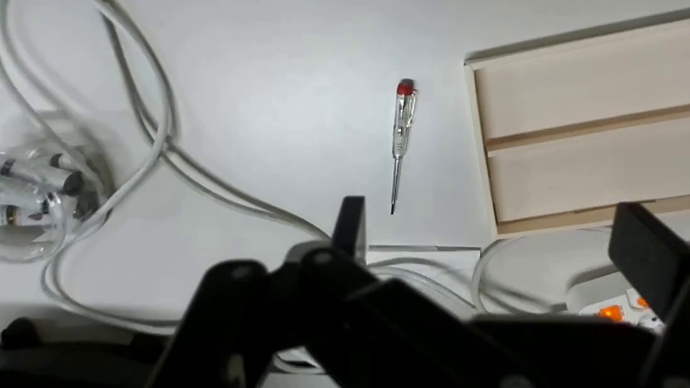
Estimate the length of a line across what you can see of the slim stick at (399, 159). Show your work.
True span ~ 14.5 cm
Opposite edges: (394, 213), (408, 78)
Apparent span = sqrt((408 - 394)**2 + (213 - 78)**2) = 136 px
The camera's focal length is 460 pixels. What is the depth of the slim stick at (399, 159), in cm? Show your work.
Depth = focal length * true span / apparent span = 460 * 14.5 / 136 = 49.0 cm
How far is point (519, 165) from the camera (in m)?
0.465
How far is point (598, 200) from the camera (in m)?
0.474
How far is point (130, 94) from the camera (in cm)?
46.1
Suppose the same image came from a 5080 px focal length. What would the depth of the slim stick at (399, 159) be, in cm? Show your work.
Depth = focal length * true span / apparent span = 5080 * 14.5 / 136 = 541.6 cm
